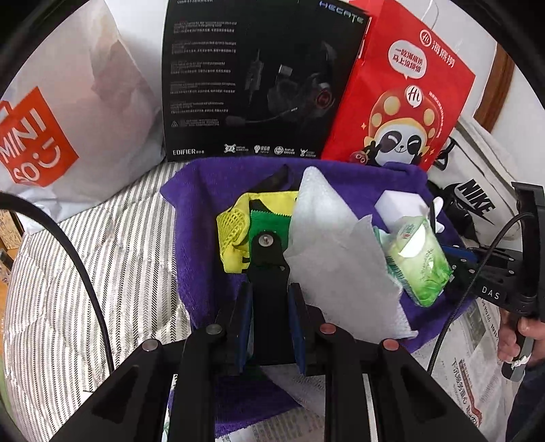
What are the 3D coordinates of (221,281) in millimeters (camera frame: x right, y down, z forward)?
(-34, 32, 142)

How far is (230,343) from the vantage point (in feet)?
0.24

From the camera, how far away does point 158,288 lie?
0.476ft

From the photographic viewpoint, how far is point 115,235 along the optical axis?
16.4 cm

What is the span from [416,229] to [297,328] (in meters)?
0.15

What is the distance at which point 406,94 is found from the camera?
0.19 meters

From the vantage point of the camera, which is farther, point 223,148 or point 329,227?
point 223,148

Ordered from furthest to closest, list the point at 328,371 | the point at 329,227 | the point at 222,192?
the point at 222,192
the point at 329,227
the point at 328,371

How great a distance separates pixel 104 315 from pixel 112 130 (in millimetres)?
163

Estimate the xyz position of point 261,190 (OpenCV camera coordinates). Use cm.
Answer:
(-0.8, -4.3, 19.2)

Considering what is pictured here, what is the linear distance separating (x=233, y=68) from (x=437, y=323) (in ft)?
1.12

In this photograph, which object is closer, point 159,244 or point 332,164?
point 159,244

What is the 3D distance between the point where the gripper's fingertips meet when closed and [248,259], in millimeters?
30

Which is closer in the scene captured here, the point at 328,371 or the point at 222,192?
the point at 328,371

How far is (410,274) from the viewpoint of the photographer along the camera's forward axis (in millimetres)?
153

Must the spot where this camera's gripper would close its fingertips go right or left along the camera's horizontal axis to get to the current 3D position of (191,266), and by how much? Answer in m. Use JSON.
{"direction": "left", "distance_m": 0.048}

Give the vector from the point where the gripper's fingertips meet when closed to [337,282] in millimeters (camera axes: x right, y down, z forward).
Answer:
(46, -4, 2)

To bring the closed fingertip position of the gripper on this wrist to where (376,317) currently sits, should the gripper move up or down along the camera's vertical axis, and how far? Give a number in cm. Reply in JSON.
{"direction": "down", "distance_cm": 2.2}

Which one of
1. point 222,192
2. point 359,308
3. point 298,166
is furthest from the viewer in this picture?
point 298,166

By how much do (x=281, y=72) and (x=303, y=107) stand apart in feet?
0.17

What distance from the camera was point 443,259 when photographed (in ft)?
0.50

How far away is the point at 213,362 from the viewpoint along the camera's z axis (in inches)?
2.53

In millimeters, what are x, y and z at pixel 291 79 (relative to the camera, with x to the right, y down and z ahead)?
(24, -170, 179)

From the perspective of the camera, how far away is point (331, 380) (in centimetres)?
5.3

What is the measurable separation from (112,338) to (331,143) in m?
0.32

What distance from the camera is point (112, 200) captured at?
7.33 inches

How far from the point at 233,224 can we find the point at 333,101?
0.19 metres
